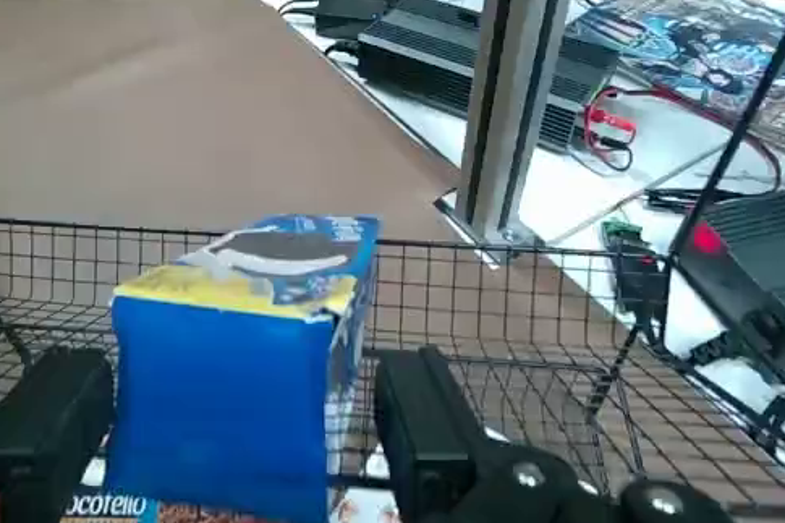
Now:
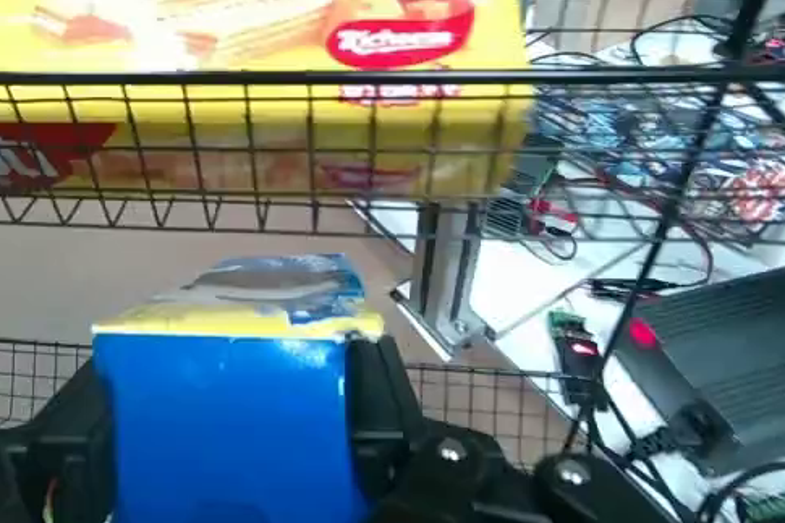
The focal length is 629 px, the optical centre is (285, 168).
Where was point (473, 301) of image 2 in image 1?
[522, 211]
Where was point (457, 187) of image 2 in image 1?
out of view
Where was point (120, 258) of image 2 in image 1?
[156, 170]
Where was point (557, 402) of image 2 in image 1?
[610, 309]
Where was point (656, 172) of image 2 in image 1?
[719, 84]
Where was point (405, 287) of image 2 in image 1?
[450, 197]
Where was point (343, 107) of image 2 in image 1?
out of view
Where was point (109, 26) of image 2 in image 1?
out of view
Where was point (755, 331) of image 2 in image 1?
out of view
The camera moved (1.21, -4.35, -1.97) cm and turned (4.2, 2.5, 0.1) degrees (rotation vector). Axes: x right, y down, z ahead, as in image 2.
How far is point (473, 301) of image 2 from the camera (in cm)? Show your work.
Same point in image 1: (522, 211)
Lens distortion: small
Corrected for the turn = (522, 211) rotated by (-4.2, -2.5, -0.1) degrees = (493, 256)
Disparity in y = 256 - 301 = -45 px
Pixels from centre = 256 - 168 = 88 px
Depth = (focal length × move down - pixels from centre × move ahead) / disparity = (629 × (-4.35) - 88 × (-1.97)) / (-45) = (-2736.15 - (-173.36)) / (-45) = -2562.79 / (-45) = 57.0 cm
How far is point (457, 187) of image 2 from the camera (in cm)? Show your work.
Same point in image 1: out of view, so can't triangulate
Depth ≈ 14.1 cm
